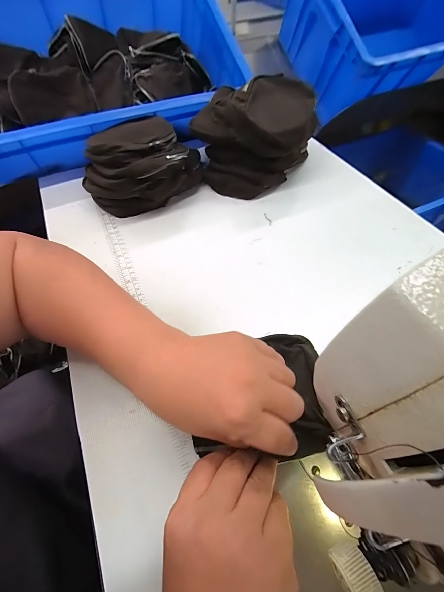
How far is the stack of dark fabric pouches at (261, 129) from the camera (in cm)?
46.5
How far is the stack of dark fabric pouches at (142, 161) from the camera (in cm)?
44.3
